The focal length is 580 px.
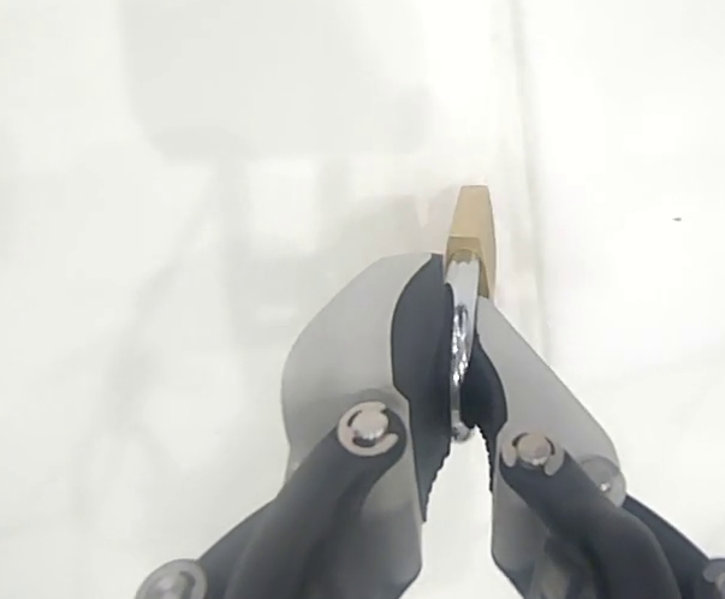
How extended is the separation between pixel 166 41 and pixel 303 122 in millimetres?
34

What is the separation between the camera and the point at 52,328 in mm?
162

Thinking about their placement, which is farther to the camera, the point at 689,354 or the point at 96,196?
the point at 689,354

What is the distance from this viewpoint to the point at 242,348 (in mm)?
168

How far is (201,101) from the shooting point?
14.3 centimetres

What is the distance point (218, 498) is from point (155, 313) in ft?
0.212

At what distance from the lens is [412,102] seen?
0.147m

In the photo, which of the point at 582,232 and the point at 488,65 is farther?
the point at 582,232

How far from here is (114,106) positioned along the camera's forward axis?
142 millimetres

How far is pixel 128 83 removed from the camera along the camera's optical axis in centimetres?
14.0

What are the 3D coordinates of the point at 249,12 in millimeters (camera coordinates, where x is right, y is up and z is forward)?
(-26, 65, 137)

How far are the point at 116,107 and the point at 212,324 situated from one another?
5.8cm

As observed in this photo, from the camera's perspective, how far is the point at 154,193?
150 millimetres

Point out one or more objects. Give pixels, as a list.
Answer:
- brass padlock (469, 231)

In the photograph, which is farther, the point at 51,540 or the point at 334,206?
the point at 51,540

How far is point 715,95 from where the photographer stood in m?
0.152

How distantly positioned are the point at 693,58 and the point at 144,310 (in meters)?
0.165

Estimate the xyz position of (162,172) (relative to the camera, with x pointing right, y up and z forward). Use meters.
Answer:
(-0.048, 0.031, 0.149)
